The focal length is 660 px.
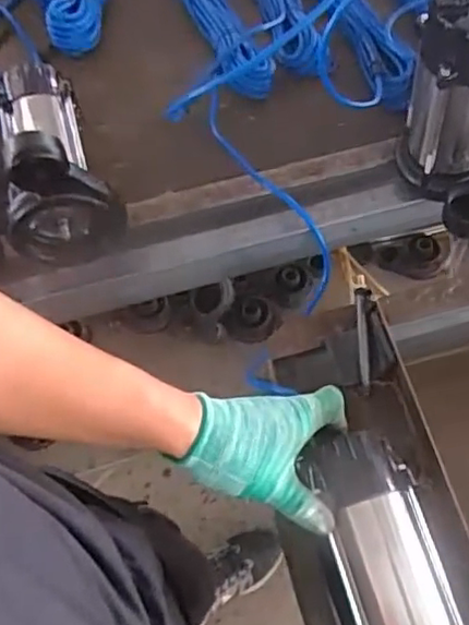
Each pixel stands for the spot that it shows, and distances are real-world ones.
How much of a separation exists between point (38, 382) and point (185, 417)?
99 millimetres

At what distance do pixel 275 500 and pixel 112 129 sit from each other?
54.3 cm

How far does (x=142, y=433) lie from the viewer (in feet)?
1.54

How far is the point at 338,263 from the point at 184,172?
58.0 centimetres

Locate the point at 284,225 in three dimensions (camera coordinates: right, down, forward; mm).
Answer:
(62, -101, 771)

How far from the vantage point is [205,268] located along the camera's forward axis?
2.548 feet

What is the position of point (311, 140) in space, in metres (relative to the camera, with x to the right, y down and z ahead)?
(0.105, -0.224, 0.858)

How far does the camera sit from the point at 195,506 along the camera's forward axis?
142.0 centimetres

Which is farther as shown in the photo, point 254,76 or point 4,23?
point 4,23

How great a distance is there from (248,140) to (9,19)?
1.161 feet

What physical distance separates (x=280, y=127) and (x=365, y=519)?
0.54 metres

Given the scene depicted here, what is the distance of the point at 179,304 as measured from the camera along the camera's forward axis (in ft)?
5.14

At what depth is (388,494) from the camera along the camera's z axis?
0.51 meters

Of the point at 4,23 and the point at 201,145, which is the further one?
the point at 4,23

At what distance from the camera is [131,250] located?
0.78 meters

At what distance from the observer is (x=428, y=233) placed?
1608 mm

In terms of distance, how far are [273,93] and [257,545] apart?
0.89 meters

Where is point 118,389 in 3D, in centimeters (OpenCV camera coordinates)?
(-7.4, 5.2, 45.7)

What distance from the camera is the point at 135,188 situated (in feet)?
2.67

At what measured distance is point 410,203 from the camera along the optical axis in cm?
75.4
